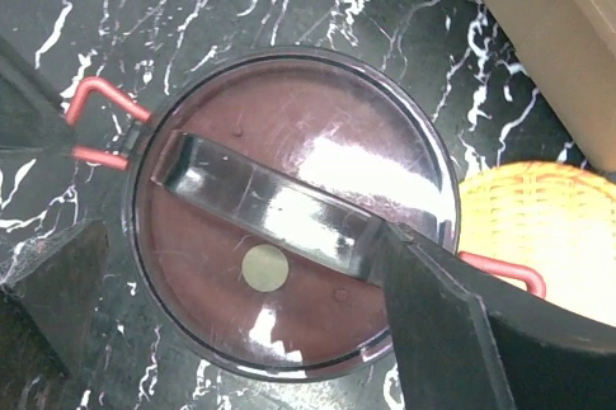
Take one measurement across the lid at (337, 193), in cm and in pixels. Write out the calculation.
Real size ≈ 13.7 cm
Edge pixels: (151, 287), (441, 142)
Size in the image = √((441 − 151)² + (287 − 142)²) = 324 px
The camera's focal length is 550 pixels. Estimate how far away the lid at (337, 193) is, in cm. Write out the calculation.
Distance from the camera = focal length × real size / size in the image = 550 × 13.7 / 324 = 23.3 cm
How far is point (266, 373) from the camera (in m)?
0.23
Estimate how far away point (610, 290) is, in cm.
36.5
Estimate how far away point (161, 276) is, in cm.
24.3
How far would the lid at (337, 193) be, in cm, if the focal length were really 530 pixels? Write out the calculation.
Distance from the camera = focal length × real size / size in the image = 530 × 13.7 / 324 = 22.4 cm
